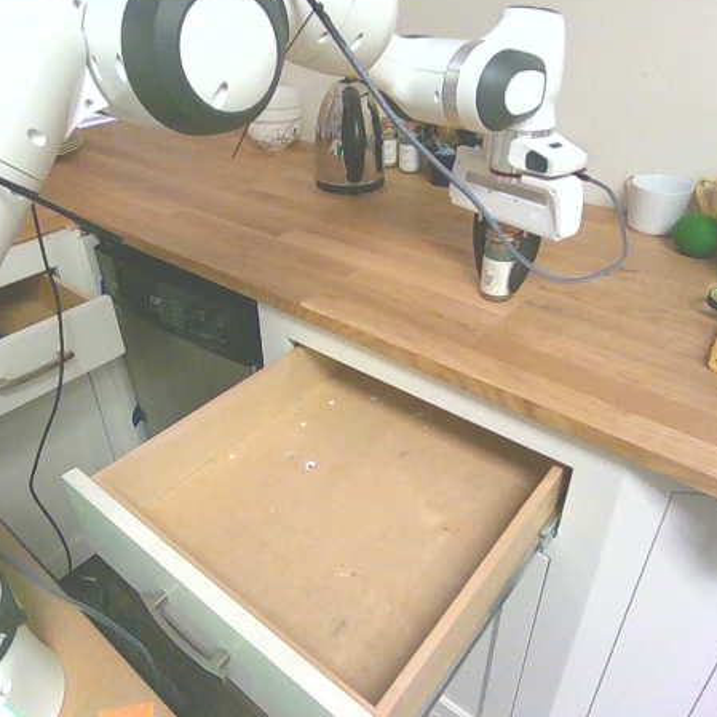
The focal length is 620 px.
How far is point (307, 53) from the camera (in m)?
0.501
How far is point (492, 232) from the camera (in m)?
0.871
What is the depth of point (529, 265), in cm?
82.8
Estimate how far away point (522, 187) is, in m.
0.779
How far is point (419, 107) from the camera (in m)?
0.718
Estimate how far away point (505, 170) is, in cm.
77.7
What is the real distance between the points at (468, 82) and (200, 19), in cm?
37.9
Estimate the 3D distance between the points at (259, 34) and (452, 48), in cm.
37.2
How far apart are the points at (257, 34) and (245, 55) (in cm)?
1.6
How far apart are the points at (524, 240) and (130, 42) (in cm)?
57.4
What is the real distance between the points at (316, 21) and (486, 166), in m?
0.402
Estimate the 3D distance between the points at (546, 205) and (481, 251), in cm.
14.1
